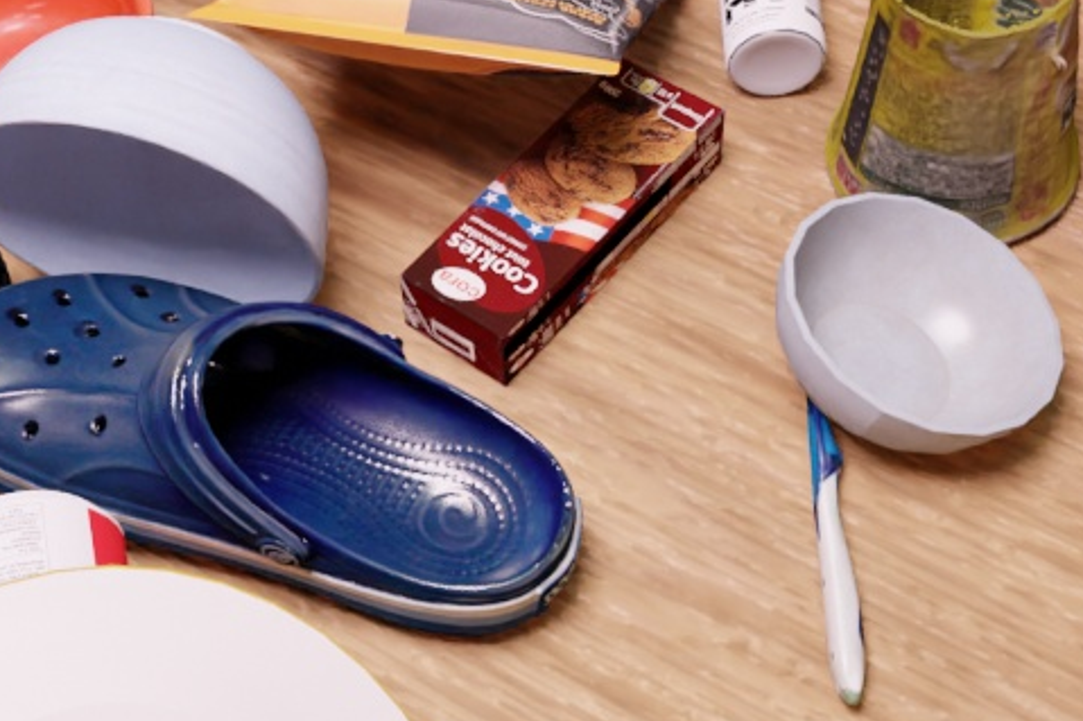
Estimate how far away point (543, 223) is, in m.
0.808
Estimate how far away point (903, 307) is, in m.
0.738
